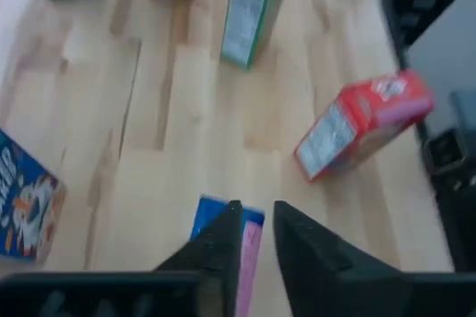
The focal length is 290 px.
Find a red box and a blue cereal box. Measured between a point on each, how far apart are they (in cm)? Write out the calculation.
Red box: at (377, 106), depth ≈ 21.9 cm
Blue cereal box: at (4, 194), depth ≈ 18.8 cm
Difference across the image ≈ 26.9 cm
Depth difference = 21.9 − 18.8 = 3.1 cm
Straight-line distance = √(difference across the image² + depth difference²) = √(26.9² + 3.1²) = 27.1 cm
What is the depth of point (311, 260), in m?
0.07
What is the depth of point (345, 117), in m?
0.23
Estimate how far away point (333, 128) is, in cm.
25.1
